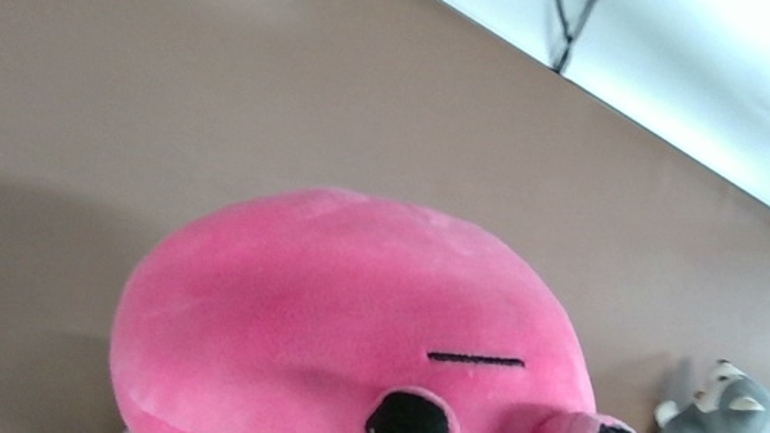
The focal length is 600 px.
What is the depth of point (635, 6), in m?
0.803
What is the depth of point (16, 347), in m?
0.433
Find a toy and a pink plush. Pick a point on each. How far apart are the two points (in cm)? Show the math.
Toy: pixel (730, 418), depth ≈ 84.6 cm
Pink plush: pixel (281, 312), depth ≈ 18.6 cm
Gap across the image ≈ 49.1 cm
Depth gap = 84.6 − 18.6 = 66.0 cm
Distance = √(gap across the image² + depth gap²) = √(49.1² + 66.0²) = 82.3 cm
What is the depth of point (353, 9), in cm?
56.0
